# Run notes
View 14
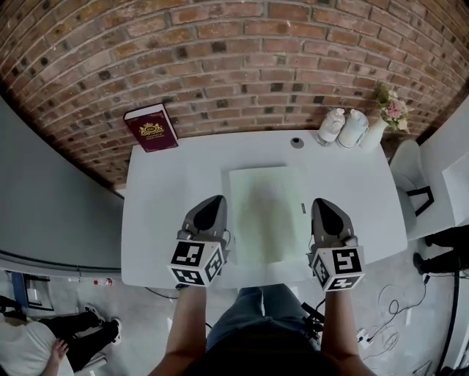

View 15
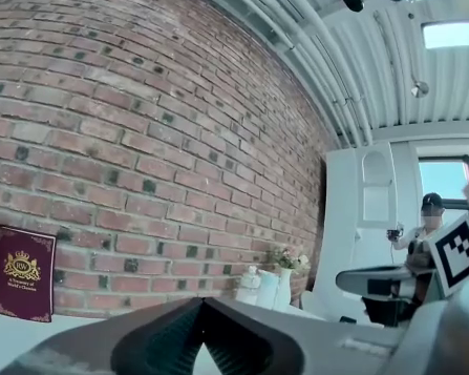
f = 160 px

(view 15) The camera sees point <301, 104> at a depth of one thousand three hundred twelve millimetres.
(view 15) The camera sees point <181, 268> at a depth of four hundred thirty-nine millimetres.
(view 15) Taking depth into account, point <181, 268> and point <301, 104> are one thousand five hundred three millimetres apart.
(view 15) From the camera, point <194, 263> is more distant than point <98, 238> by one hundred eighty-seven millimetres.
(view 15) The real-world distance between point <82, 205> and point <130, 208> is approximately one hundred twenty-eight millimetres.
